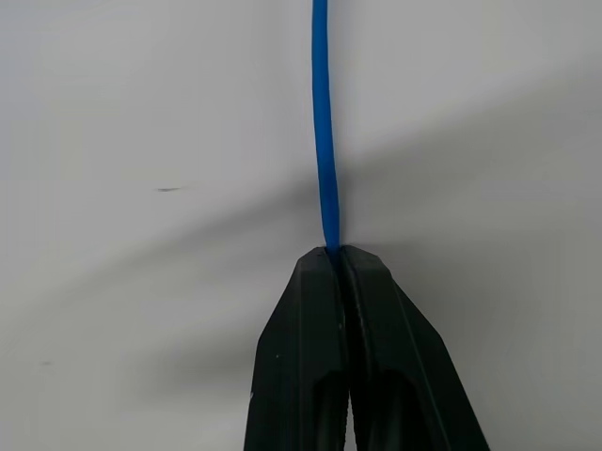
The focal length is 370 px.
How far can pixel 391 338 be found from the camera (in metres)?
0.064

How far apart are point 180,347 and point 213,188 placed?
5.0cm

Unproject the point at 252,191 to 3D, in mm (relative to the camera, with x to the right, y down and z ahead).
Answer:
(-13, -10, 113)

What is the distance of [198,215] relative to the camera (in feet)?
0.383

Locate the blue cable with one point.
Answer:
(321, 122)

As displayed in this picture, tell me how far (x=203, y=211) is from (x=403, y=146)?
6.3 cm

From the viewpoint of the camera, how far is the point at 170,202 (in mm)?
119

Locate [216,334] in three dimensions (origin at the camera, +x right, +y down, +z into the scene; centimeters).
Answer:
(-2.3, 3.3, 11.1)

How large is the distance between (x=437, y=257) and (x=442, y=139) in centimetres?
3.4

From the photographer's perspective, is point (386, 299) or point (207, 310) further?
point (207, 310)

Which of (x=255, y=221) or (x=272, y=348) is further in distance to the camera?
(x=255, y=221)

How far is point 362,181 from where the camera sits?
105 mm

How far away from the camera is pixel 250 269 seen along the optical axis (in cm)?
11.0

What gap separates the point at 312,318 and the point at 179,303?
6.3 cm

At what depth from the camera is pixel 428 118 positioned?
107mm

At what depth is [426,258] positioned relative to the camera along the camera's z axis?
0.335 ft

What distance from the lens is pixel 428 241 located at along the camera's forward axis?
103 mm
